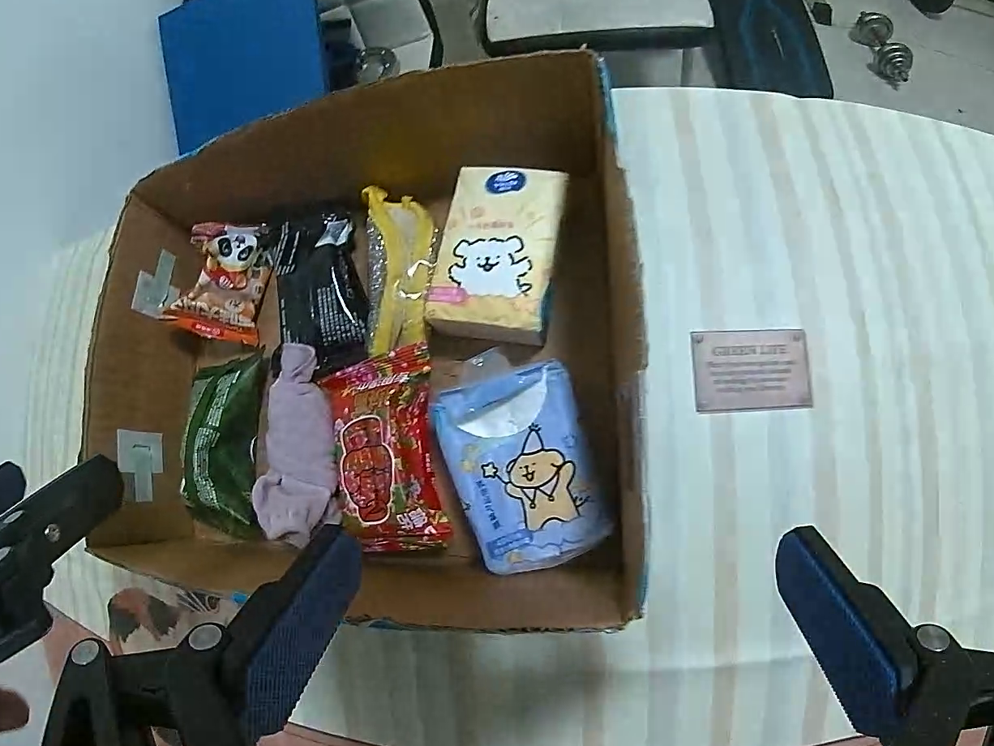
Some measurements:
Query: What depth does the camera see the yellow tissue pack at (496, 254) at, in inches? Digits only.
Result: 9.5
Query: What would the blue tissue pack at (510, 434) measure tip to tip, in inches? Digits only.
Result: 3.7
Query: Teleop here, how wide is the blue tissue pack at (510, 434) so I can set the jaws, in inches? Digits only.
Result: 2.6
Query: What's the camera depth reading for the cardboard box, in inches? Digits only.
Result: 9.6
